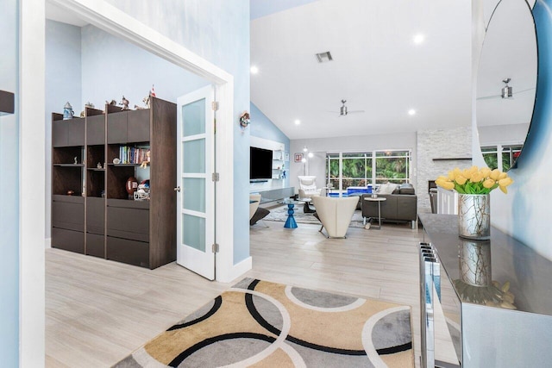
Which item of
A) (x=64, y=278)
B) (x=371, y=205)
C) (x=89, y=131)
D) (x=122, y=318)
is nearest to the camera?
(x=122, y=318)

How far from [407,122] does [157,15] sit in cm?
831

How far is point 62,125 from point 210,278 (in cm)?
332

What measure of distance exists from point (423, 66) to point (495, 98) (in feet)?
17.1

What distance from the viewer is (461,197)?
3.83 ft

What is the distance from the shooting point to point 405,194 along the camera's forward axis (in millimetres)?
6098

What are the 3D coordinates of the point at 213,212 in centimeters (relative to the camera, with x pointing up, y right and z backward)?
(-29, -64, -274)

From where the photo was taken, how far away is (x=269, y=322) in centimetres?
195

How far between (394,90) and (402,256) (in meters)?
4.72

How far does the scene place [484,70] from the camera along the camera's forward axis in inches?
57.6

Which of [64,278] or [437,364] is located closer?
[437,364]

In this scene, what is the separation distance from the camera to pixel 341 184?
10562mm

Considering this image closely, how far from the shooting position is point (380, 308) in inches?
84.2

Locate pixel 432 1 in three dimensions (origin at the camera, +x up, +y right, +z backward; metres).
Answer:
(2.88, 2.46, -4.19)

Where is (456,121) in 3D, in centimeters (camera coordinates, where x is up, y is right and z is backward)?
(189, 543, -800)

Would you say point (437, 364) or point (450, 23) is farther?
point (450, 23)

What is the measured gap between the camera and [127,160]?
3.48 meters

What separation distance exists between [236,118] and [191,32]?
900 millimetres

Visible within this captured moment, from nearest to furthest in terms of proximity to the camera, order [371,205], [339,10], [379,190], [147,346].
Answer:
[147,346] → [339,10] → [371,205] → [379,190]

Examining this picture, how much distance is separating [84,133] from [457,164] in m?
9.70

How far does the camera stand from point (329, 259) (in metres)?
3.39

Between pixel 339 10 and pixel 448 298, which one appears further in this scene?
pixel 339 10

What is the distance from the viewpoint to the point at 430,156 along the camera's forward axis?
346 inches
